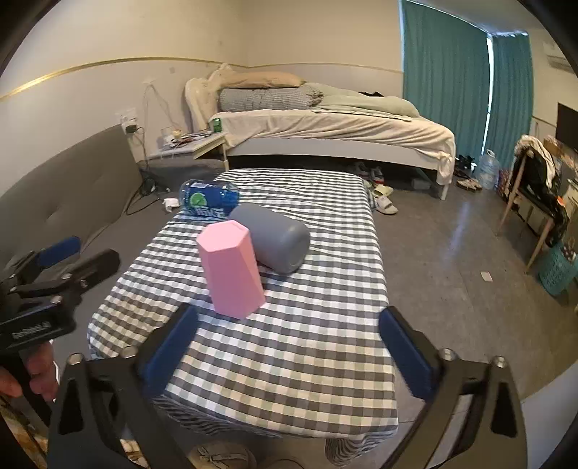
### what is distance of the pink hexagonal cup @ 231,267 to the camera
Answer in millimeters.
205 mm

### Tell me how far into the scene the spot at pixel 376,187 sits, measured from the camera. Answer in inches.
64.2 in

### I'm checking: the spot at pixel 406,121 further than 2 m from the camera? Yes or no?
No

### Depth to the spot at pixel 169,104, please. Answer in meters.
1.254 m

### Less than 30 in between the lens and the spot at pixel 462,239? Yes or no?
No

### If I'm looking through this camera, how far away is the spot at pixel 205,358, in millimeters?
198 mm

